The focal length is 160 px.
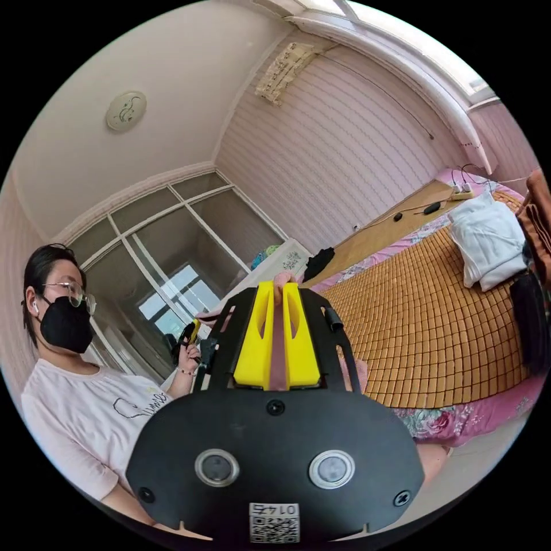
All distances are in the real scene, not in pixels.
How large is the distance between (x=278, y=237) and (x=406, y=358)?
83.23 inches

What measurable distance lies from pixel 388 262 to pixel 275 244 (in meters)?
1.649

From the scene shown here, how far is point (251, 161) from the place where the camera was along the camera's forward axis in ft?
5.721

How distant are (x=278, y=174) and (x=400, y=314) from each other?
192.3cm

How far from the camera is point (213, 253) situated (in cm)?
175.3

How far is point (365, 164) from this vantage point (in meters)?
1.161

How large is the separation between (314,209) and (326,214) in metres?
0.150

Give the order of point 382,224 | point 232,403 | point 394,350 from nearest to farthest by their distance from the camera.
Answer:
point 232,403 < point 394,350 < point 382,224

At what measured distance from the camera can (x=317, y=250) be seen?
207.0cm

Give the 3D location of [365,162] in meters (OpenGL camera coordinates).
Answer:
(0.845, 1.119, -1.146)

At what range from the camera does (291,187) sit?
1.742 m

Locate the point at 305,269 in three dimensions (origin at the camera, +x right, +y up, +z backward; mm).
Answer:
(348, 132, -1983)

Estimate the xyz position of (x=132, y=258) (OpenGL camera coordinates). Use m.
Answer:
(-1.484, 0.220, -1.247)

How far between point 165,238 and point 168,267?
35.6cm

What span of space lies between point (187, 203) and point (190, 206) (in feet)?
0.158

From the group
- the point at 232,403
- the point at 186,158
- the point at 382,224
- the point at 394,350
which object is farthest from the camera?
the point at 186,158

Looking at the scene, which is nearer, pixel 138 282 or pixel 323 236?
pixel 138 282

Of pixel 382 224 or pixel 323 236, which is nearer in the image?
pixel 382 224

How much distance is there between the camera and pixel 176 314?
4.346 feet

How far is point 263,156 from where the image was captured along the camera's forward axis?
162.7 centimetres

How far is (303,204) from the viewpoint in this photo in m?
1.805

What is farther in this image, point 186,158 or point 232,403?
point 186,158

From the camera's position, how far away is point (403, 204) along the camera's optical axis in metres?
1.091
